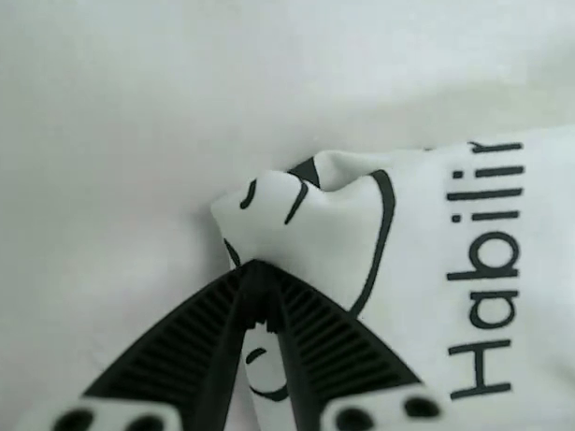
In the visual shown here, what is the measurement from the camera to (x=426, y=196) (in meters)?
0.132

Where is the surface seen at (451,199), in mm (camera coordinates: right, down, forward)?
(51, -5, 132)

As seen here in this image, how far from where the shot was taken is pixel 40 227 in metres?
0.146

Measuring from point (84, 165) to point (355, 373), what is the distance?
0.108 meters

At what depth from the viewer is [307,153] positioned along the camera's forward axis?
139 millimetres

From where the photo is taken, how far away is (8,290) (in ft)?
0.503

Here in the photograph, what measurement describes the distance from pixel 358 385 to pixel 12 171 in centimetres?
12.8

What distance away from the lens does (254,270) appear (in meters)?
0.125

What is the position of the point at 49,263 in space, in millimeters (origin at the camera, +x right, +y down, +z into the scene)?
(-84, 17, 150)

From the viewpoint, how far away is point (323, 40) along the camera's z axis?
128mm

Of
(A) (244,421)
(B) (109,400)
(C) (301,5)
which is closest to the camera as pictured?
(B) (109,400)

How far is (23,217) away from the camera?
144 millimetres

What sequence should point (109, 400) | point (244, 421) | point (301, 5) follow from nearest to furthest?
1. point (109, 400)
2. point (301, 5)
3. point (244, 421)

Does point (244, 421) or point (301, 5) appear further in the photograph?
point (244, 421)

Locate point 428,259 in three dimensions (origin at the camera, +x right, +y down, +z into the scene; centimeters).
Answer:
(4.5, 1.4, 13.6)

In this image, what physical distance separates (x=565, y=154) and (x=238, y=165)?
101 mm

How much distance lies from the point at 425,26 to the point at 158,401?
0.122m

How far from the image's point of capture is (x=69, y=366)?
164 mm

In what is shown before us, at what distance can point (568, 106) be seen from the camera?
0.442 ft

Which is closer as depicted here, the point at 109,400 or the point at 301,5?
the point at 109,400

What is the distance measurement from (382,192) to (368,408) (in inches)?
2.85
